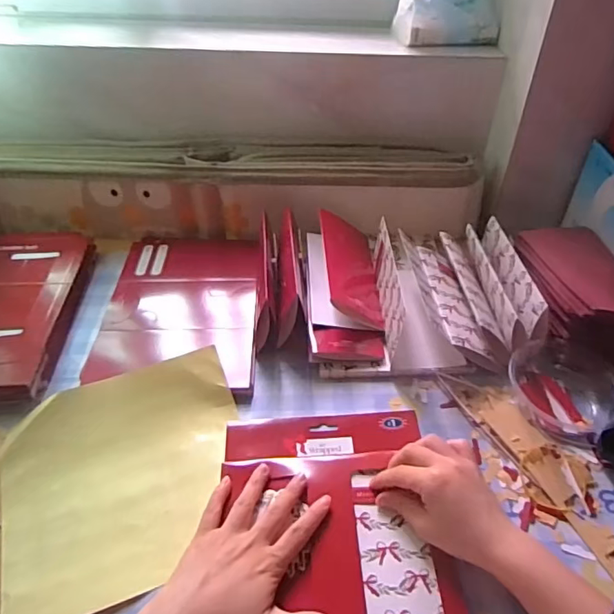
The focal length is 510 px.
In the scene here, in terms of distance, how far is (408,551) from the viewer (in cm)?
41.5

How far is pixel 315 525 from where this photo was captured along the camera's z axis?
42.2 cm

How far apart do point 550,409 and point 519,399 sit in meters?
0.033

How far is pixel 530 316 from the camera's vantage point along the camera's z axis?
551mm

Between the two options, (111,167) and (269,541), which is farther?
(111,167)

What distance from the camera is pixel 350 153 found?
29.82 inches

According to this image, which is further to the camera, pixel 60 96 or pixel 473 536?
pixel 60 96

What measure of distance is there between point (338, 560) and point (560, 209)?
0.586 meters

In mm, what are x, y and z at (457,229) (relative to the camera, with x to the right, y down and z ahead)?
(221, -113, 741)

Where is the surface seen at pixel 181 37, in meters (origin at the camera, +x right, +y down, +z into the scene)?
(-0.173, -0.375, 0.737)

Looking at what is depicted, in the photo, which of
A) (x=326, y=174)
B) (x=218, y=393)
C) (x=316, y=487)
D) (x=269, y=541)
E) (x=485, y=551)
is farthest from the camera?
(x=326, y=174)

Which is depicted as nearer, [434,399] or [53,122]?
[434,399]

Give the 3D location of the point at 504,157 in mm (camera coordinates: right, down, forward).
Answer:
(277, -208, 703)

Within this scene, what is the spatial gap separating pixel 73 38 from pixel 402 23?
0.439 metres

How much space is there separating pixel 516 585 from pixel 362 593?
0.379 feet

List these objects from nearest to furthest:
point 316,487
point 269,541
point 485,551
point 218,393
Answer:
point 485,551 < point 269,541 < point 316,487 < point 218,393

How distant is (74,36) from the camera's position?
0.703 meters

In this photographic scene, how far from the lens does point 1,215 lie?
0.747 m

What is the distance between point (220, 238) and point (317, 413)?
345 millimetres

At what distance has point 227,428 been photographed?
0.519 m

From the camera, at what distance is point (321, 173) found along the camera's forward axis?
0.695 meters

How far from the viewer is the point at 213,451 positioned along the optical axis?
501mm

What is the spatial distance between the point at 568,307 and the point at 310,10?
2.173ft
